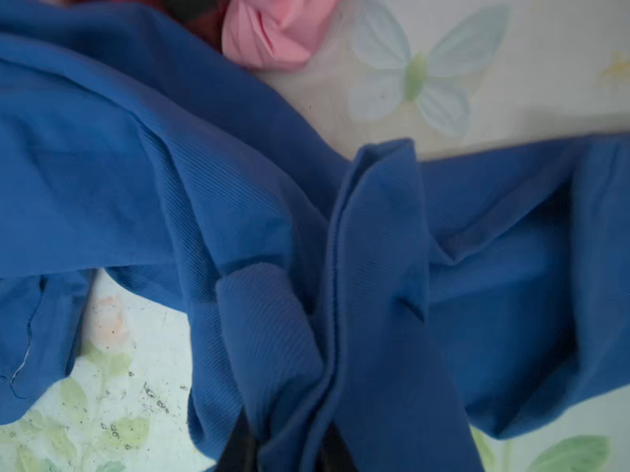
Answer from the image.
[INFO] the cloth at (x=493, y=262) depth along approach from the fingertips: 0.081 meters
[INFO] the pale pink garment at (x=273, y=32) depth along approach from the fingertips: 0.123 meters
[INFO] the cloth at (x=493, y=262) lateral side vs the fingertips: right
